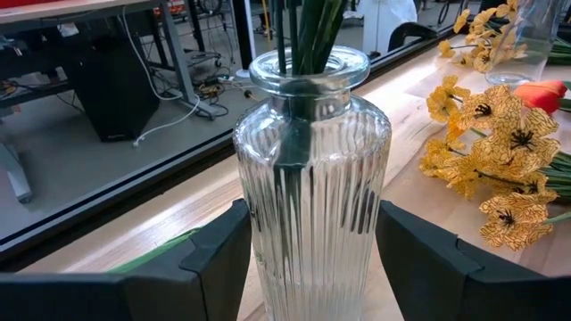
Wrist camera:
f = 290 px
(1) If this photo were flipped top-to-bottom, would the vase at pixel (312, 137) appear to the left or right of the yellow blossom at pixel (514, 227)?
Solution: left
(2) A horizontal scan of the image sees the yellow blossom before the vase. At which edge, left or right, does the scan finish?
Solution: left
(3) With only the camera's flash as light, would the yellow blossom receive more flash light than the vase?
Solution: no
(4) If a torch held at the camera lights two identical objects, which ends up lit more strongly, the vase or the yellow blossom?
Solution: the vase
